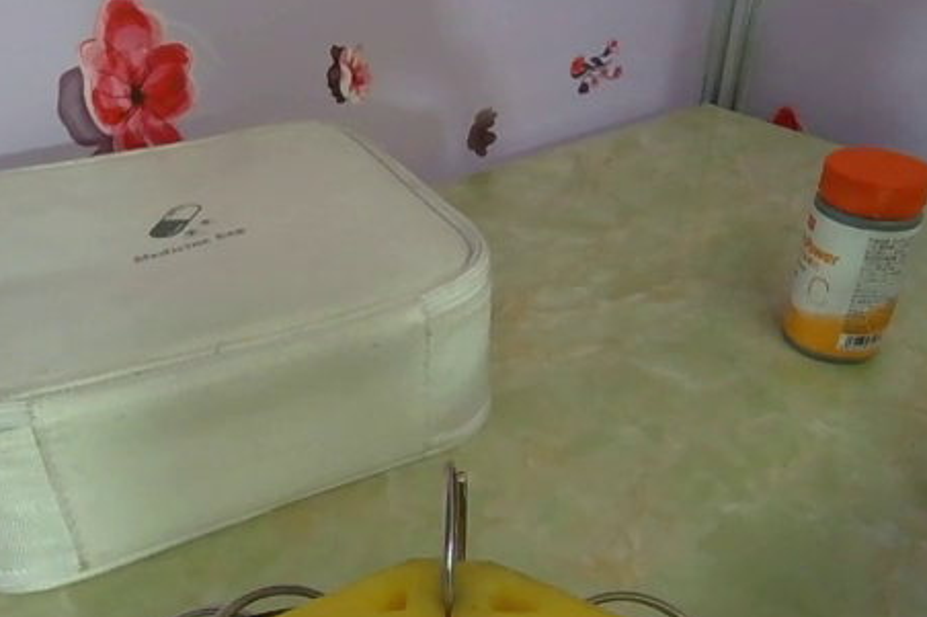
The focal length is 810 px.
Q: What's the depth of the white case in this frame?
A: 31 cm
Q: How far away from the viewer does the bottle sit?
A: 40 cm
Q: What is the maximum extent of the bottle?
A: 12 cm
